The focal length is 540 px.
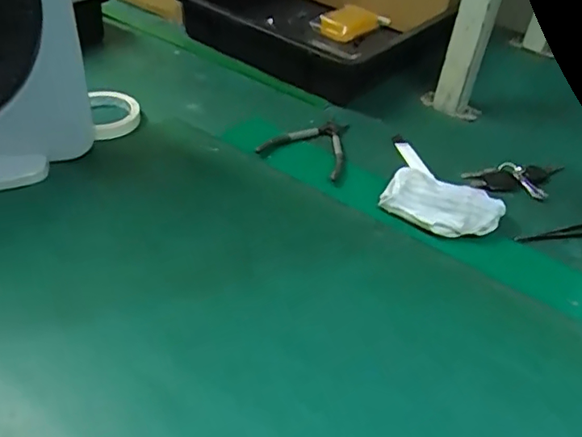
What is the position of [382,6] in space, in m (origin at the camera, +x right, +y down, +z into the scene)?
(0.179, -0.415, 1.064)

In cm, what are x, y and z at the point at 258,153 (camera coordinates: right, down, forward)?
(-4.0, -8.0, 66.8)

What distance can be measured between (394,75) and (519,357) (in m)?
0.518

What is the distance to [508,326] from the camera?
0.493 meters

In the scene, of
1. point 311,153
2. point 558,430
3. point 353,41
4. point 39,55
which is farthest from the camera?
point 353,41

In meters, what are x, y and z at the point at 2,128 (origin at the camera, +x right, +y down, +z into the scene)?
(-0.303, -0.094, 0.569)

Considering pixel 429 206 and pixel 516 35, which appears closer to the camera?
pixel 429 206

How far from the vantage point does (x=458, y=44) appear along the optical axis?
2.467ft

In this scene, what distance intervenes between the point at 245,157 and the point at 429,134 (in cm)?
27.7

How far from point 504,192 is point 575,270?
0.134m

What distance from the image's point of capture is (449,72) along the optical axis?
78.0cm

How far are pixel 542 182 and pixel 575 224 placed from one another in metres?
0.083

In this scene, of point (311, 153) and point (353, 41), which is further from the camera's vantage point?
point (353, 41)

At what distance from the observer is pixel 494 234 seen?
589mm

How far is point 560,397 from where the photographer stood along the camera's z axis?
43.5cm

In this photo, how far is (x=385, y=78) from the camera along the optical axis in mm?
837

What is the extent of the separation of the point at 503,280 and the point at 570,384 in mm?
133

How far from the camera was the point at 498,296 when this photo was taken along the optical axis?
530 millimetres

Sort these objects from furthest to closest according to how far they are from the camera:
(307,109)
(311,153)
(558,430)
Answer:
(307,109)
(311,153)
(558,430)

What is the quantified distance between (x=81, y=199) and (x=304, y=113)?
0.324 metres

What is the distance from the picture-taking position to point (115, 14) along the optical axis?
87.5 cm

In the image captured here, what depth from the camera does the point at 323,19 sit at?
949 mm

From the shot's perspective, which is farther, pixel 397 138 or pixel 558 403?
pixel 397 138
